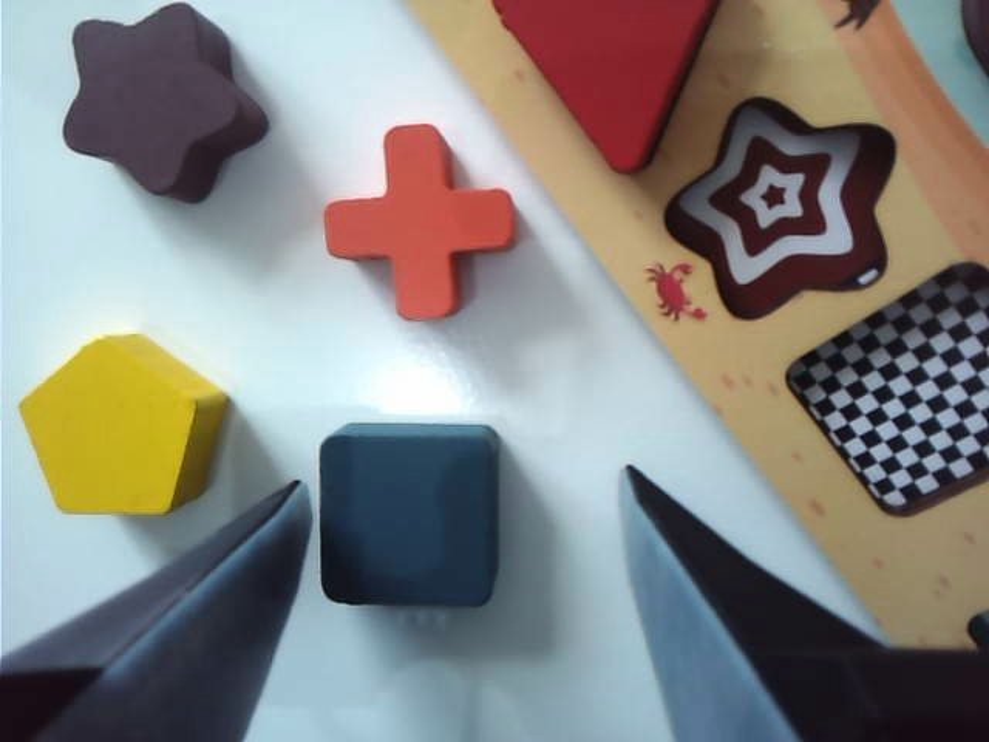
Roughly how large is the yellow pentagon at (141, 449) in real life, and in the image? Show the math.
Real span ≈ 3.7 cm
Opposite edges: (97, 339), (166, 511)
Span in the image = sqrt((166 - 97)^2 + (511 - 339)^2) = 185 px
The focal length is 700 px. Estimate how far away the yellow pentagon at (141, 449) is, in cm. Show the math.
Distance = focal length * real span / span in the image = 700 * 3.7 / 185 = 14.0 cm
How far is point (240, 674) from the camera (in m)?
0.092
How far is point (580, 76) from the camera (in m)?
0.121
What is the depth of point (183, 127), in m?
0.136
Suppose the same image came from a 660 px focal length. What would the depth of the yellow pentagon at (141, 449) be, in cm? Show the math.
Distance = focal length * real span / span in the image = 660 * 3.7 / 185 = 13.2 cm
